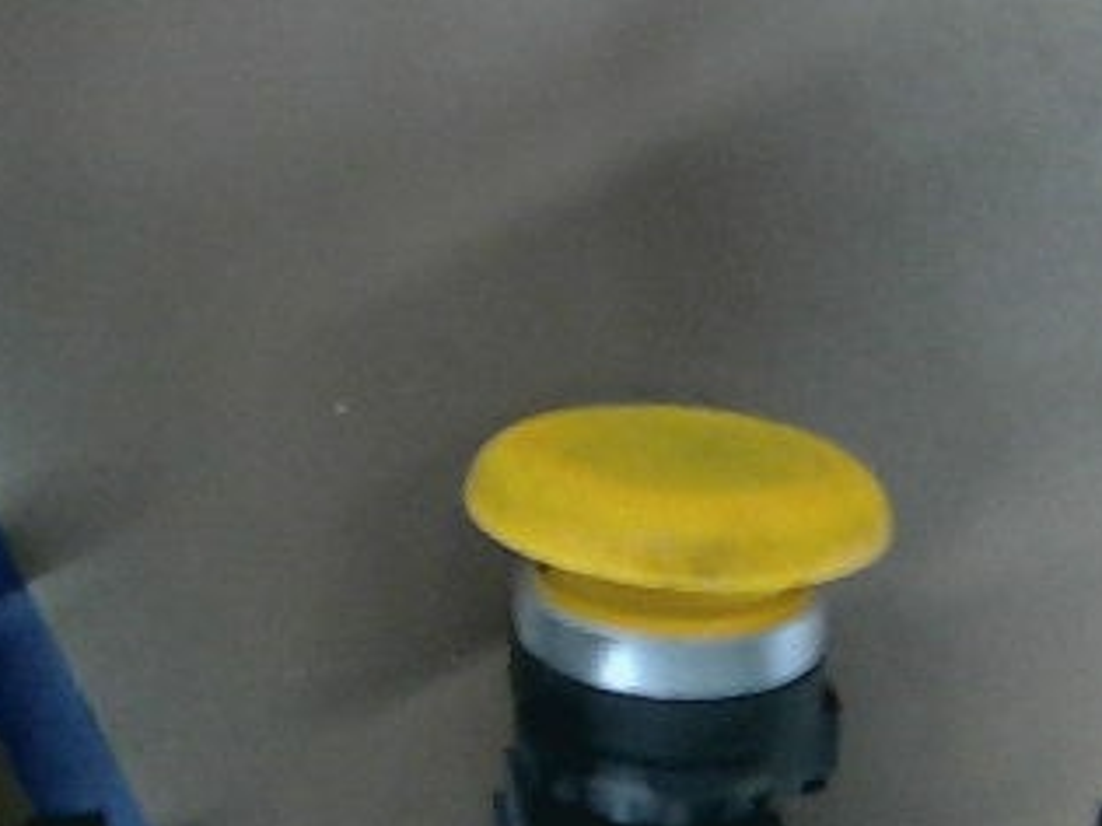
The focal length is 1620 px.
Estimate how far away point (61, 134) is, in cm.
17.2
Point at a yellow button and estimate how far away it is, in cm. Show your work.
Position in the image: (732, 509)
Endpoints: (466, 493), (888, 522)
Size in pixels = sqrt((888 - 466)**2 + (522 - 493)**2) = 423 px
Physical size ~ 3.9 cm
Depth = focal length * physical size / size in pixels = 1620 * 3.9 / 423 = 14.9 cm
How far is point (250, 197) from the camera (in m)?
0.17
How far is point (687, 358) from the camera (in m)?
0.18
